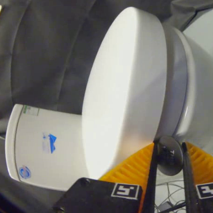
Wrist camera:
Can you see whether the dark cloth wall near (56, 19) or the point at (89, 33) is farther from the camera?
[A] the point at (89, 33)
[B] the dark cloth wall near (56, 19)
A
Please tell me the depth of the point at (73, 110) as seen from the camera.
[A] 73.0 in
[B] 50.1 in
B
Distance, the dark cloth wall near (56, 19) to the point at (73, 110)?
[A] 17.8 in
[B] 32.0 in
B
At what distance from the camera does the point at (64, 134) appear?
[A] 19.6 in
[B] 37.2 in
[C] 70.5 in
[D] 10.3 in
A
